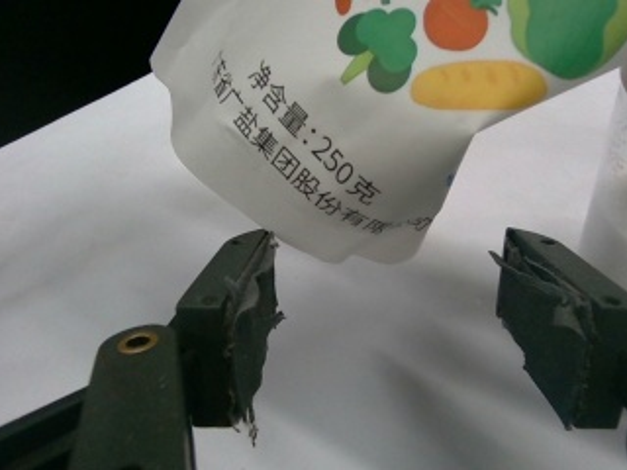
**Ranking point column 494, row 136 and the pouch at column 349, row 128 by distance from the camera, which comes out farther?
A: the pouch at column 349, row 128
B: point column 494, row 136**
B

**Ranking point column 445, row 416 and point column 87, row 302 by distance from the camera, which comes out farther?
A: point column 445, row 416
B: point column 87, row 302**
B

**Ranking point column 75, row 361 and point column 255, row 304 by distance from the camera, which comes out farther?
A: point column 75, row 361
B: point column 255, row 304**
A

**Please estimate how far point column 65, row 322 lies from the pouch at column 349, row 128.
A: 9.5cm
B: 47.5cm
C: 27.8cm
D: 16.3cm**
D

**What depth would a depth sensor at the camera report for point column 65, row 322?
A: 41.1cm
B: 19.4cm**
B

